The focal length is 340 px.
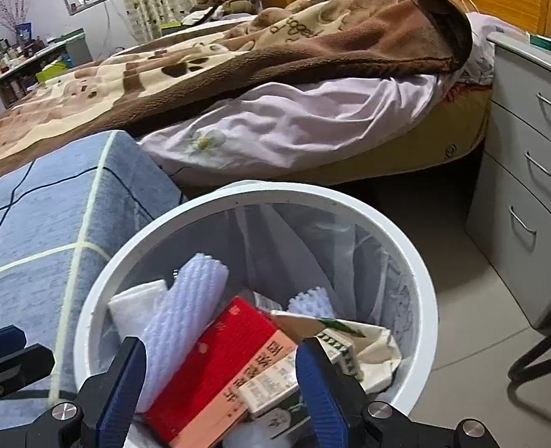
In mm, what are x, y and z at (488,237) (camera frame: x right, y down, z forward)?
(592, 18, 795)

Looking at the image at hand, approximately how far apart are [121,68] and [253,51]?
0.729m

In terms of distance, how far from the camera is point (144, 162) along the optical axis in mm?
520

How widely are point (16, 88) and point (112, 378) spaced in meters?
2.852

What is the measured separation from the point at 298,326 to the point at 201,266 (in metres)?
0.077

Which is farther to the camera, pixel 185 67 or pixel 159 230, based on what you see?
pixel 185 67

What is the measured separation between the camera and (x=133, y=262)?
25.5 centimetres

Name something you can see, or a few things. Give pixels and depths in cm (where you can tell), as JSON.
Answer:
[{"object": "folded white cloth", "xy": [132, 304], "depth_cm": 22.7}, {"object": "red box", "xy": [215, 370], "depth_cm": 20.4}, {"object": "trash bin", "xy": [410, 276], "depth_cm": 20.4}, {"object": "blue checked bed", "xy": [6, 255], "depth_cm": 28.7}, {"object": "white foam net sleeve", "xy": [182, 314]}, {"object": "printed carton", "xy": [269, 387], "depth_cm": 17.7}]

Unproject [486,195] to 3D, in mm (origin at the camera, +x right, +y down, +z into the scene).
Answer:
(563, -91, 766)

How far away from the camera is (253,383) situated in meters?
0.185

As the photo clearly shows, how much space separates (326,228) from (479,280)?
28.21 inches

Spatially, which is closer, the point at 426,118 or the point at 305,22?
the point at 426,118

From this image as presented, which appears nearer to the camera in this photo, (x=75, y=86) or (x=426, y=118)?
(x=426, y=118)

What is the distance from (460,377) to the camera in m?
0.599

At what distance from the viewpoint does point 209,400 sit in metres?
0.195

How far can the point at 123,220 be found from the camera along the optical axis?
1.213ft

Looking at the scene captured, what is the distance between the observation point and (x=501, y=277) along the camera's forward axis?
76.2 centimetres

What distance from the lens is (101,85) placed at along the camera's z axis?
99.2cm
